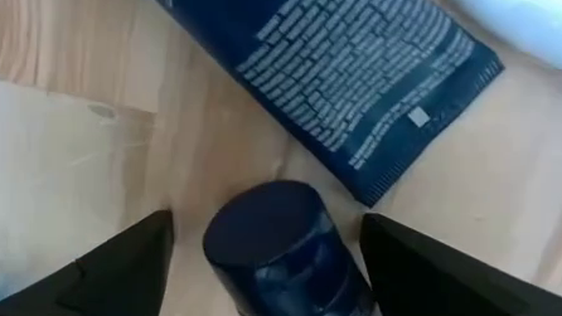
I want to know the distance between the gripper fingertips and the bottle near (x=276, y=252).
2.6 centimeters
